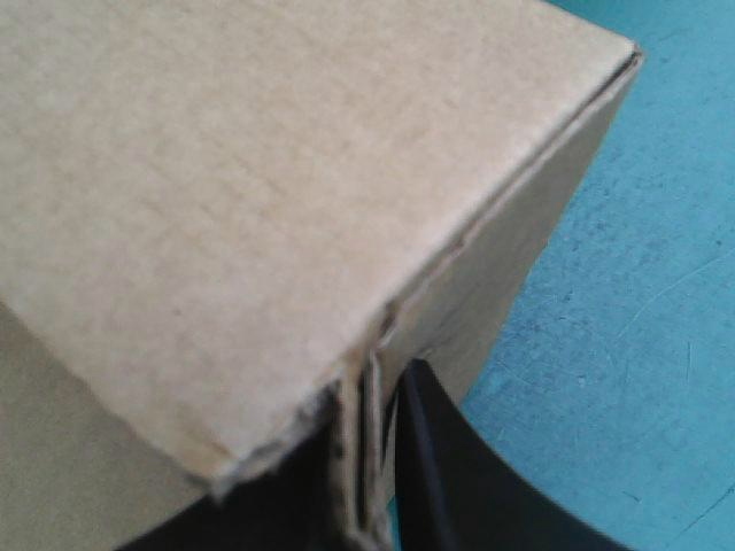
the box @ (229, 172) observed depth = 10.1 centimeters
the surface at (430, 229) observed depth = 9.8 centimeters
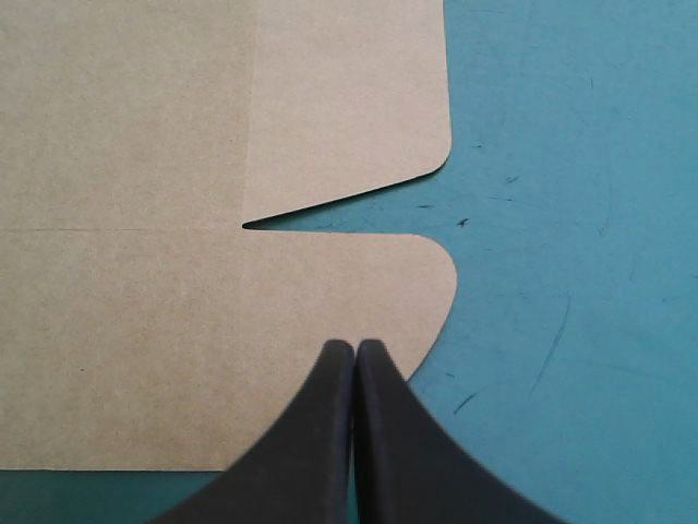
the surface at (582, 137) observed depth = 26.5 centimeters
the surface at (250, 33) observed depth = 28.9 centimeters
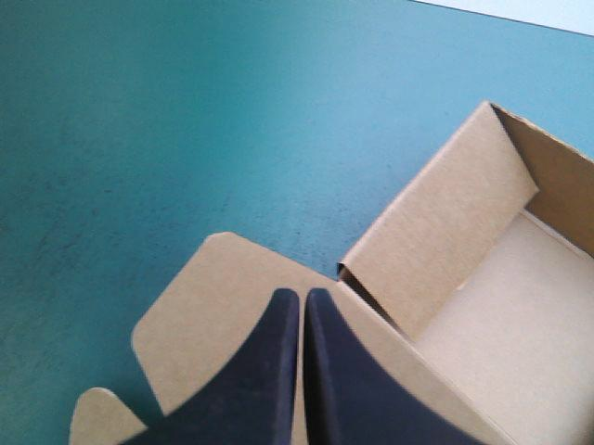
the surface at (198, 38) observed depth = 53.5 centimeters
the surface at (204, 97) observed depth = 50.6 centimeters
